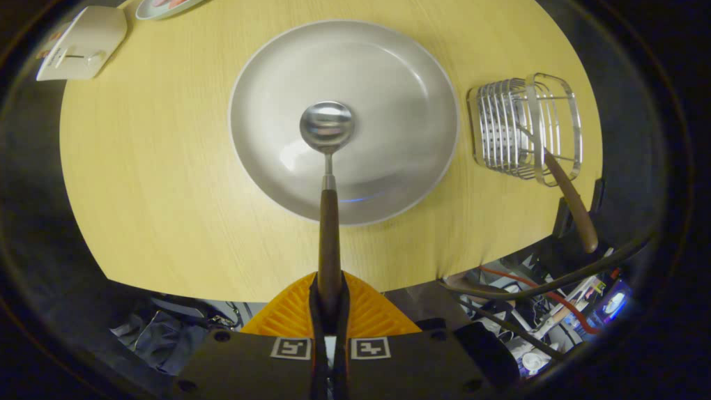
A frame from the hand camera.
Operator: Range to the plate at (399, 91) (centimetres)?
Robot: 19.3
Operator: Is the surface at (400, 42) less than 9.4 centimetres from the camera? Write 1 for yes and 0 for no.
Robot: 0
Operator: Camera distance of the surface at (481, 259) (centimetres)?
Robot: 27.4
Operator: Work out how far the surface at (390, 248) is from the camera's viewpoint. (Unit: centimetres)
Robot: 25.2
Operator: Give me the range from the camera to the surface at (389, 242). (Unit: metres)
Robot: 0.249
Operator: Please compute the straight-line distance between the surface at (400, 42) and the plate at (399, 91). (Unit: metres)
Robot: 0.058
